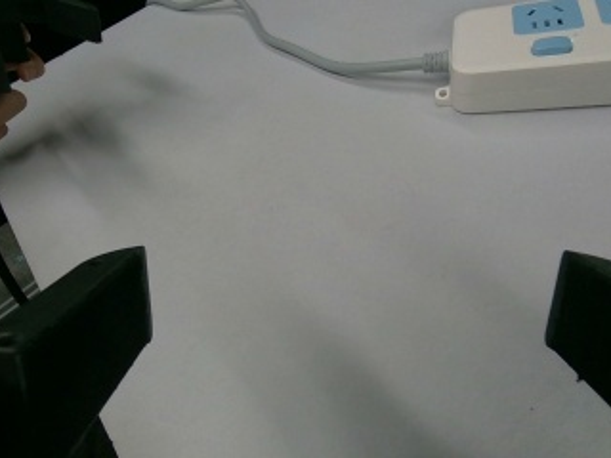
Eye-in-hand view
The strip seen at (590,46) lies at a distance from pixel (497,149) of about 0.067 metres.
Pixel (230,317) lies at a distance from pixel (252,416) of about 0.049 metres.
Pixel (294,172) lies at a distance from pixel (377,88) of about 0.088 metres.
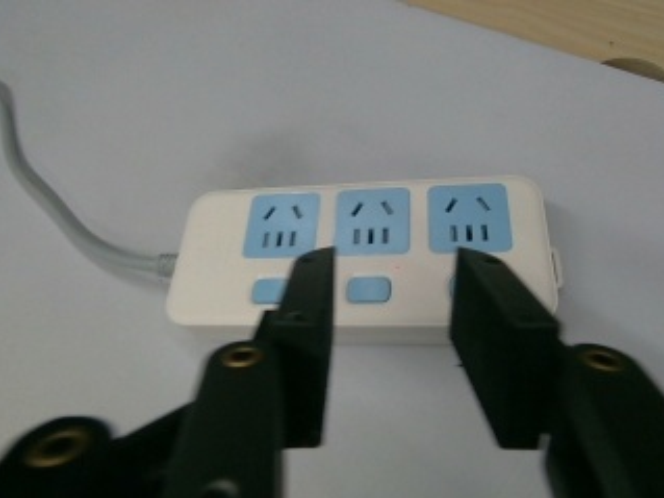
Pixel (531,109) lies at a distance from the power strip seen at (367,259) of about 0.136 metres.
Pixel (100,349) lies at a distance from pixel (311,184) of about 0.139 metres.
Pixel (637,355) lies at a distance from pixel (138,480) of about 0.192 metres.
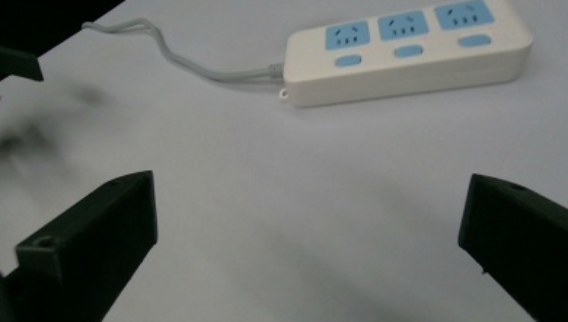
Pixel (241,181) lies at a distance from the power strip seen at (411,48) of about 0.154 metres.
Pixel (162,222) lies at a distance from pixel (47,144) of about 0.202 metres.
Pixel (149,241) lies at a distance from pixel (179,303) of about 0.117 metres.
